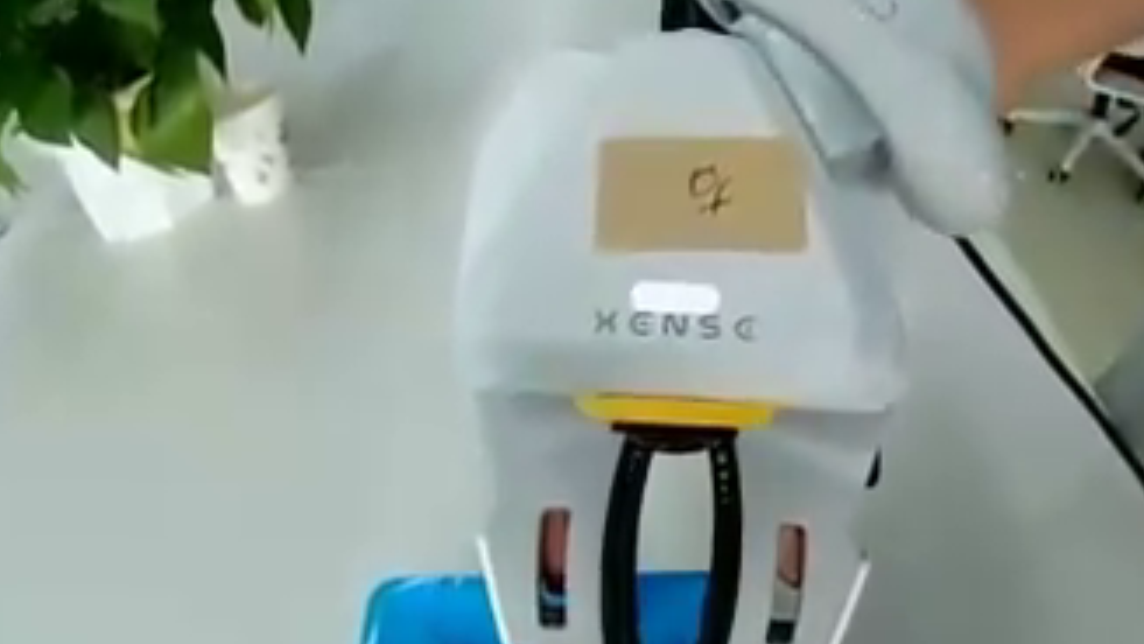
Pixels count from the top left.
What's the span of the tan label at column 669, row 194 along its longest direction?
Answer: 2.6 centimeters
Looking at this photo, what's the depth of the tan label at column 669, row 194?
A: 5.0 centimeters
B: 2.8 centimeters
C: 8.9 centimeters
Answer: C: 8.9 centimeters
